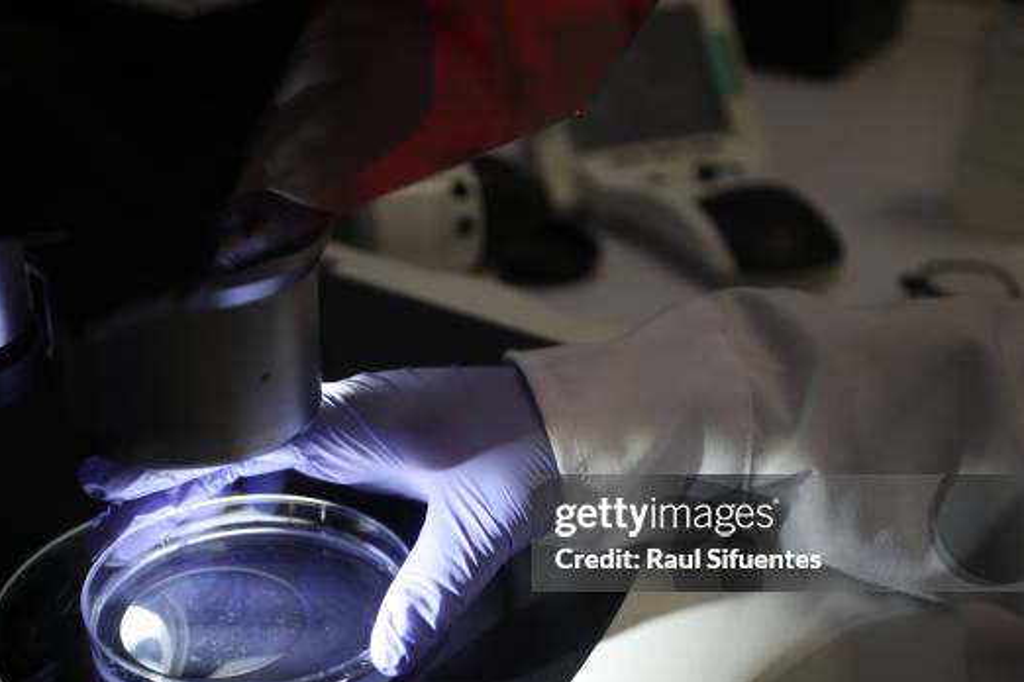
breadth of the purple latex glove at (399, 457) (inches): 3.6
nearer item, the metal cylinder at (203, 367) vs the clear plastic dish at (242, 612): metal cylinder
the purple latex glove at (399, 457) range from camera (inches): 24.4
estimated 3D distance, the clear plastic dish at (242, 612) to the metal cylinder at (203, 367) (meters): 0.125
